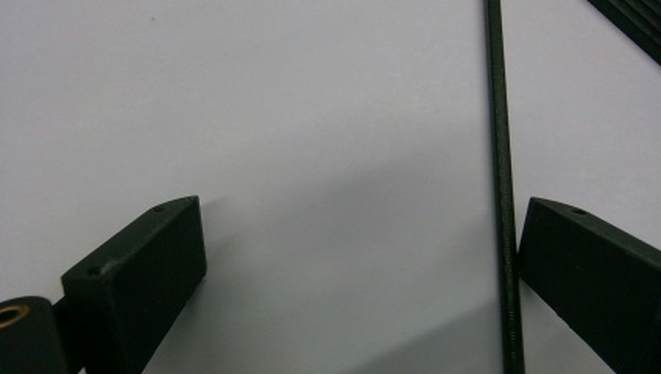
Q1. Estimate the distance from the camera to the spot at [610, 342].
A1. 6.6 cm.

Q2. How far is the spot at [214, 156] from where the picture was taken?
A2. 11.6 cm.

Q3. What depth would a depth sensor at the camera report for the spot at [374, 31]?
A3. 13.6 cm.

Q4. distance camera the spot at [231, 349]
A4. 9.6 cm.

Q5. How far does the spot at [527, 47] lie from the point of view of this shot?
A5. 13.2 cm.

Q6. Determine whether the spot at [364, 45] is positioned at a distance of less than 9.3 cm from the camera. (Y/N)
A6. N.

